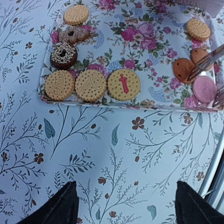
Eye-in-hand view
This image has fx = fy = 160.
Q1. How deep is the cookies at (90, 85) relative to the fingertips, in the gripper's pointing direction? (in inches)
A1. 6.0 inches

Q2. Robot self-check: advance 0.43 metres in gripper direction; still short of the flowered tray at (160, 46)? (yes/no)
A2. no

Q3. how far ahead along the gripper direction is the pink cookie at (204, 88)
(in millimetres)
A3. 165 millimetres

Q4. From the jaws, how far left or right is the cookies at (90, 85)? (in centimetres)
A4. 5.2 centimetres to the left

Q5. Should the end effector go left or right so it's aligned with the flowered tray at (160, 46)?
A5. right

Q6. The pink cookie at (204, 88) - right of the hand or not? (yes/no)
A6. yes

